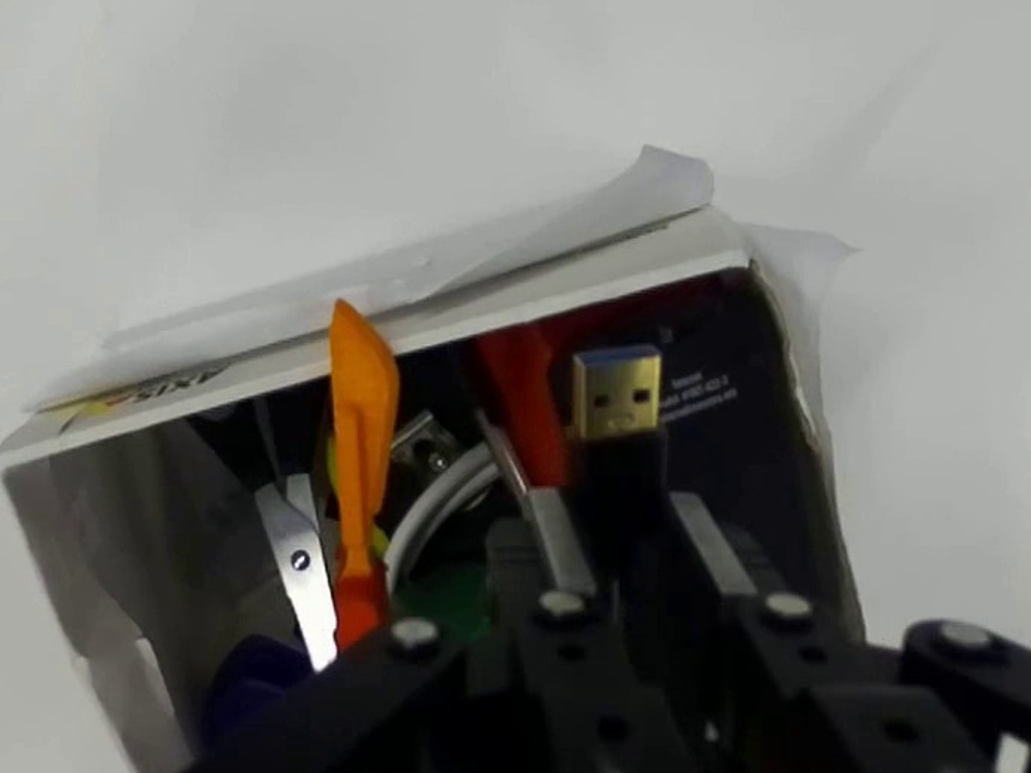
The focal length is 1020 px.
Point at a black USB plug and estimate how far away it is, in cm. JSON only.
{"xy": [616, 402], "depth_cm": 15.8}
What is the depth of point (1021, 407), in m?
0.327
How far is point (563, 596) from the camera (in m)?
0.125
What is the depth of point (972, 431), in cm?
33.0
